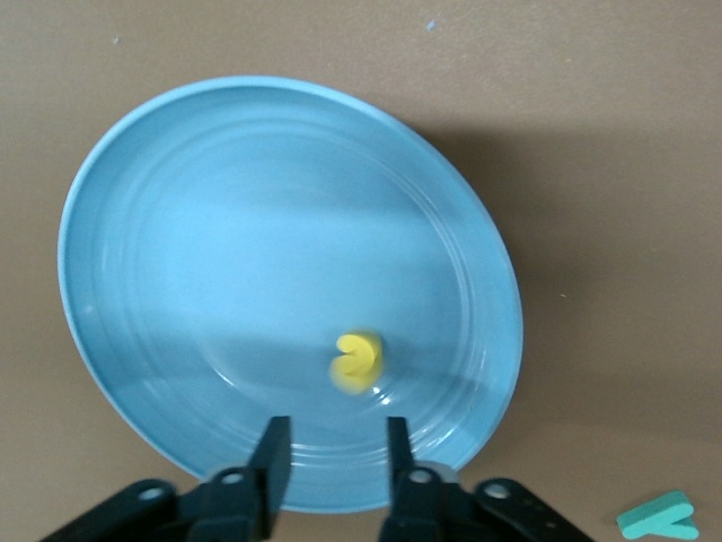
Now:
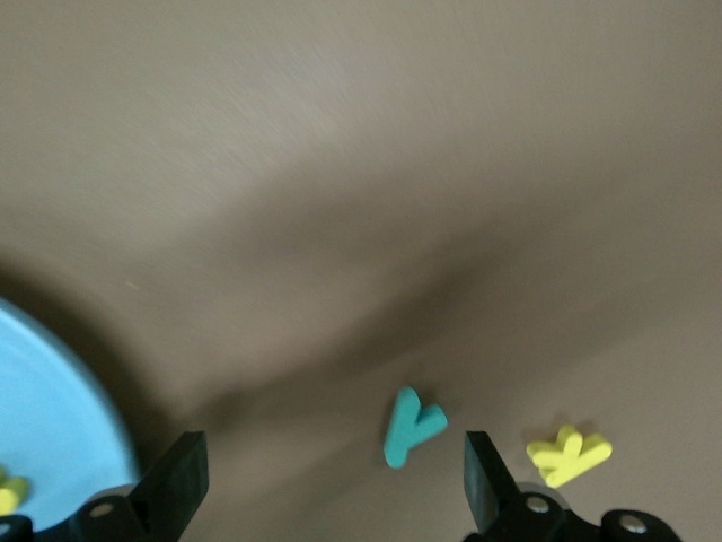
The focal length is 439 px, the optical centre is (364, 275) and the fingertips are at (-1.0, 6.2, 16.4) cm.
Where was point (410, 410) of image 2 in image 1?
[678, 512]
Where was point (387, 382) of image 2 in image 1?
[680, 474]
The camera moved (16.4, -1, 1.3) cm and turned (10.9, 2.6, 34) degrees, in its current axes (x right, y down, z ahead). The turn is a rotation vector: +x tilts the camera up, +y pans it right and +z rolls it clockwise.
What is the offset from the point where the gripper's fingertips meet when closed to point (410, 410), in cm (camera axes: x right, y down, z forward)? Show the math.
Match in image 1: (678, 512)
Lens distortion: small
Corrected for the turn = (678, 512) rotated by (-10.9, -2.6, -34) degrees = (778, 382)
Parallax in x = 778 - 410 = 368 px
Pixels from centre = 778 - 364 = 414 px
Depth = (focal length * move right - pixels from centre * move ahead) / parallax = (439 * 16.4 - 414 * 1.3) / 368 = (7199.6 - 538.2) / 368 = 6661.4 / 368 = 18.1 cm
Right of the camera = (x - centre x) * depth / focal length = (410 - 364) * 18.1 / 439 = 1.9 cm
Down from the camera = (y - centre y) * depth / focal length = (410 - 275) * 18.1 / 439 = 5.6 cm
From the fingertips = (right, down, depth) - fingertips = (1.9, 5.6, 18.1) - (-1.0, 6.2, 16.4) = (2.9, -0.6, 1.7) cm
Between the fingers? no
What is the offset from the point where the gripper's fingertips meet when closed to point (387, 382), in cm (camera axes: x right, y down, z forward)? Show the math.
Match in image 1: (680, 474)
Lens distortion: small
Corrected for the turn = (680, 474) rotated by (-10.9, -2.6, -34) degrees = (752, 348)
Parallax in x = 752 - 387 = 365 px
Pixels from centre = 752 - 364 = 388 px
Depth = (focal length * move right - pixels from centre * move ahead) / parallax = (439 * 16.4 - 388 * 1.3) / 365 = (7199.6 - 504.4) / 365 = 6695.2 / 365 = 18.3 cm
Right of the camera = (x - centre x) * depth / focal length = (387 - 364) * 18.3 / 439 = 1.0 cm
Down from the camera = (y - centre y) * depth / focal length = (382 - 275) * 18.3 / 439 = 4.5 cm
From the fingertips = (right, down, depth) - fingertips = (1.0, 4.5, 18.3) - (-1.0, 6.2, 16.4) = (2.0, -1.7, 1.9) cm
Between the fingers? no
